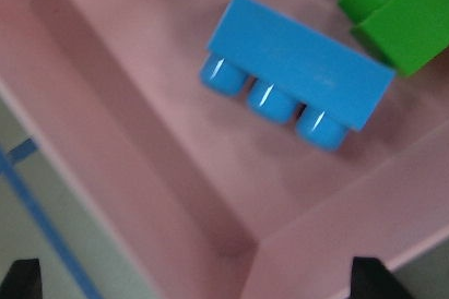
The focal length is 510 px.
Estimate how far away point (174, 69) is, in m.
0.33
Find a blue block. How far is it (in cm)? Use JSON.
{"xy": [298, 66], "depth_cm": 28.3}
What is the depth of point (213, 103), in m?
0.32
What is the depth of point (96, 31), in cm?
33.3
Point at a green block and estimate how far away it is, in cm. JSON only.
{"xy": [408, 26], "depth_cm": 27.4}
